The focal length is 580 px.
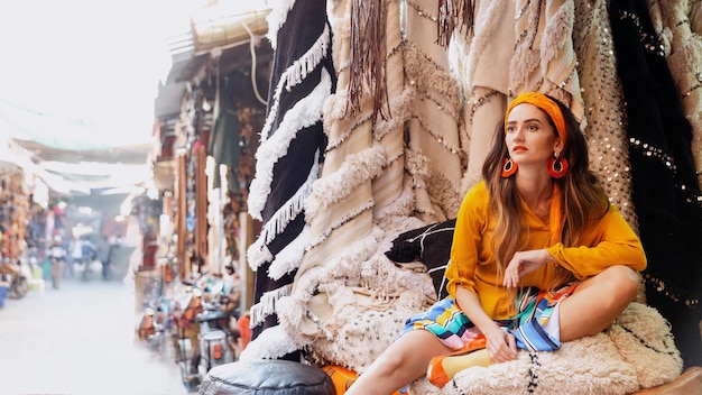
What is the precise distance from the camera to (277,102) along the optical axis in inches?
94.9

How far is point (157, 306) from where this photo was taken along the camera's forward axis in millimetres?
2768

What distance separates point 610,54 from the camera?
6.59ft

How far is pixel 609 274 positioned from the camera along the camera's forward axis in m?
1.48

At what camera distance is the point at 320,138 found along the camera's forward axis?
95.0 inches

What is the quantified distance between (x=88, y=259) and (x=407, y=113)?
5.20ft

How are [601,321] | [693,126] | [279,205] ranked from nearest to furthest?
[601,321] < [693,126] < [279,205]

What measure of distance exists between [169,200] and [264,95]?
710 millimetres

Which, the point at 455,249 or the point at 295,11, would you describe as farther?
the point at 295,11

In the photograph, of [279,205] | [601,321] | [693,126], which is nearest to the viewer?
[601,321]

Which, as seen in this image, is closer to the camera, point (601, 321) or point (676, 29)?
point (601, 321)

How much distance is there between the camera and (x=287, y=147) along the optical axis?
234cm

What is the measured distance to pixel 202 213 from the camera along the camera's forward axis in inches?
116

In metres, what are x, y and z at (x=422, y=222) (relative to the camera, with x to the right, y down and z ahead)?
(0.29, 0.10, 2.38)

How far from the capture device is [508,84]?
2143 millimetres

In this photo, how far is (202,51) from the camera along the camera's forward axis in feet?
9.32

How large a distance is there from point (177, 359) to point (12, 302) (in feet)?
2.46

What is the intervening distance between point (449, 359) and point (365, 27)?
49.1 inches

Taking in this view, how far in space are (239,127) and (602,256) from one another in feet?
6.44

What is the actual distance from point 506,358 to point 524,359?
0.04 meters

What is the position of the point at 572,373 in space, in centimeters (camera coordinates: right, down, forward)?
(54, 43, 142)

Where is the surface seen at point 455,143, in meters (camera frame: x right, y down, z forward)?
(0.45, -0.23, 2.47)
